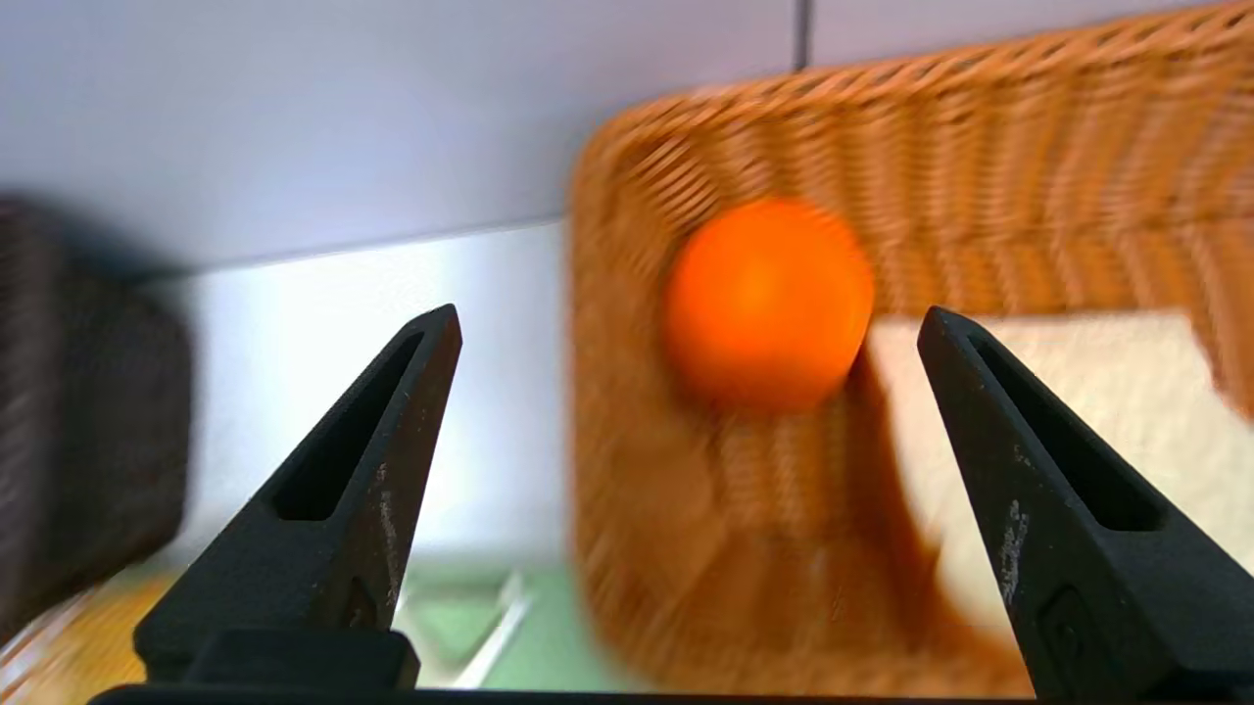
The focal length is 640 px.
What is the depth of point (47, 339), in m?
0.26
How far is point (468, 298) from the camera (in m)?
0.34
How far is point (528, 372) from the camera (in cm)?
32.4
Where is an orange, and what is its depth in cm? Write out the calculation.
Position in the image: (769, 303)
Edge pixels: (671, 274), (866, 334)
Size in the image = √((866 - 671)² + (334 - 274)²) = 204 px
True size ≈ 7.1 cm
Depth = focal length × true size / size in the image = 640 × 7.1 / 204 = 22.3 cm
